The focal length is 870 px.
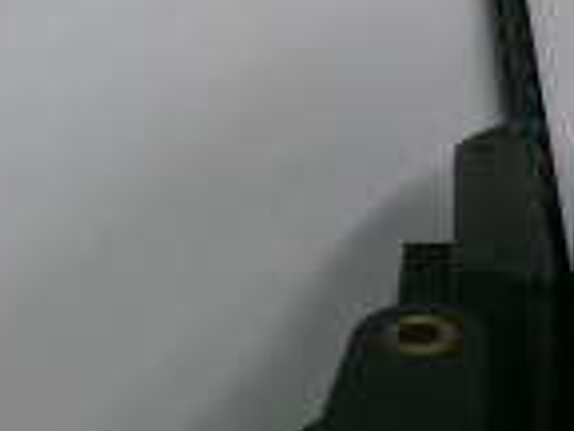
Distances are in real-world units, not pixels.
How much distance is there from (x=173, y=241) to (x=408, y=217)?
0.101 ft

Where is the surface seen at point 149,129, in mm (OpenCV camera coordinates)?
(-18, -12, 127)

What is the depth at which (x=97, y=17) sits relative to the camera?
0.135 m

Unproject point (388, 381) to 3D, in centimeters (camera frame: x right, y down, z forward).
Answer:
(0.8, 1.2, 6.5)

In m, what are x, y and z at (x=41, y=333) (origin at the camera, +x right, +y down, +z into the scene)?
(-0.029, 0.014, 0.117)

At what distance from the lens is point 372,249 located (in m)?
0.116

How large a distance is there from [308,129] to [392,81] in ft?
0.046

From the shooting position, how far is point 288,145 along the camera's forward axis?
123 millimetres

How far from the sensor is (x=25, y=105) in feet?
0.429

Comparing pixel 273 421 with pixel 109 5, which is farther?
pixel 109 5

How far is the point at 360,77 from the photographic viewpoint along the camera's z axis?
0.413ft

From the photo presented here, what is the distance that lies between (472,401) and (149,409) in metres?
0.058

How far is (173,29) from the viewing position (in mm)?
133

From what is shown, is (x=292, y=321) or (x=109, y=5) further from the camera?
(x=109, y=5)

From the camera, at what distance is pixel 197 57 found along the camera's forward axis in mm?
131

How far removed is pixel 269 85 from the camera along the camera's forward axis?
5.01 inches

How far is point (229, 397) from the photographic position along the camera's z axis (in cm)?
11.1

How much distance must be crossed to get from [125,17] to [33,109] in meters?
0.019

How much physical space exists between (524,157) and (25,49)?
0.259ft

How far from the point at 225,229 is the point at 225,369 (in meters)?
0.019
